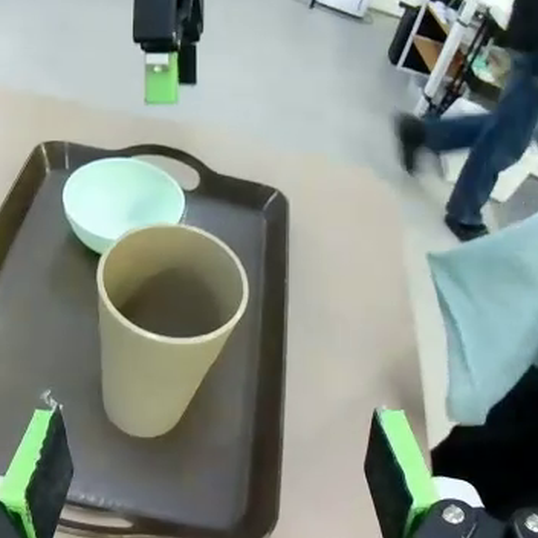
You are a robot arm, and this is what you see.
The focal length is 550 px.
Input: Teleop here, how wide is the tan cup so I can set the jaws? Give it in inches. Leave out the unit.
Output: 3
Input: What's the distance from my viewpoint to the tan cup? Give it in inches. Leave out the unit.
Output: 15
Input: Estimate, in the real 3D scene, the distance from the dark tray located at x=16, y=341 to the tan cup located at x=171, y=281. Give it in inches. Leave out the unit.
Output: 7
